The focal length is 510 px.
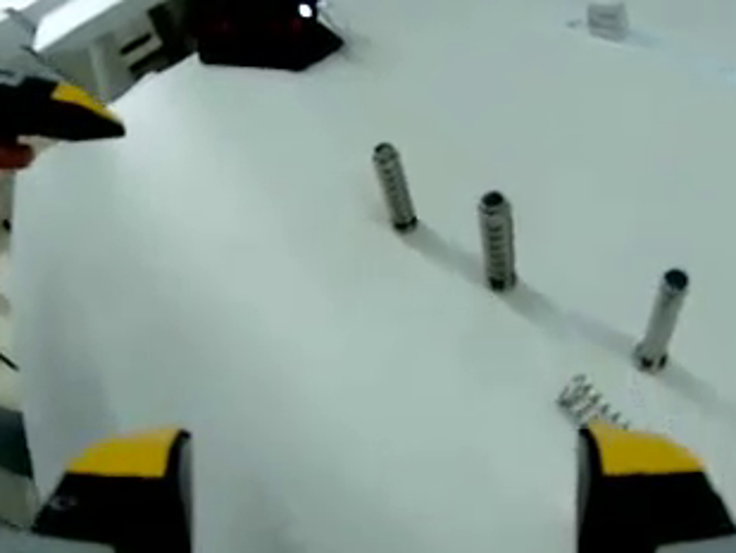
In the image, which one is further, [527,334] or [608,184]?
[608,184]

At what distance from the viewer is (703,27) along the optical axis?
1.223 ft

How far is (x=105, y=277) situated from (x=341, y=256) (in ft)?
0.64

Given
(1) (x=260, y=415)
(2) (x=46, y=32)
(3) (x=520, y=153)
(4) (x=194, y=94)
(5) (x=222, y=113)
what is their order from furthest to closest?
(2) (x=46, y=32) > (4) (x=194, y=94) > (5) (x=222, y=113) > (3) (x=520, y=153) > (1) (x=260, y=415)

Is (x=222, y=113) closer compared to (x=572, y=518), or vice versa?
(x=572, y=518)

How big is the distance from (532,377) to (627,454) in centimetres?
13.6

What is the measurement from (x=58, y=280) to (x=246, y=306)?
206 millimetres

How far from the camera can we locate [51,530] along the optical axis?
6.2 centimetres

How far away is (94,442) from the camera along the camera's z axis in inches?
9.88

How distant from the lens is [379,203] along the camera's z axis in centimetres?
32.5

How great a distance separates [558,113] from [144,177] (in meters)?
0.38

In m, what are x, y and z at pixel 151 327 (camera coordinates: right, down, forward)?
(-0.140, 0.037, 0.303)

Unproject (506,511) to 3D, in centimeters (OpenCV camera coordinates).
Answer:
(5.3, 9.6, 18.0)

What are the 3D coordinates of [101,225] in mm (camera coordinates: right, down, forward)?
(-242, -39, 407)

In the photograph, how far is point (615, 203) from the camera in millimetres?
268

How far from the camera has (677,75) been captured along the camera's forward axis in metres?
0.33

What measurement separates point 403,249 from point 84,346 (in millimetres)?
228

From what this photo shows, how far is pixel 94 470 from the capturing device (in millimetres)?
82

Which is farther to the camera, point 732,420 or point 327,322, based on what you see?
point 327,322

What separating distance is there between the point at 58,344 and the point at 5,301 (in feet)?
6.37

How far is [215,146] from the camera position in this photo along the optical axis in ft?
1.46

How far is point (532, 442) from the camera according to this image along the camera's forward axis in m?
0.20

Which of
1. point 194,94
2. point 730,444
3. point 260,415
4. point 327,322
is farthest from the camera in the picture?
point 194,94
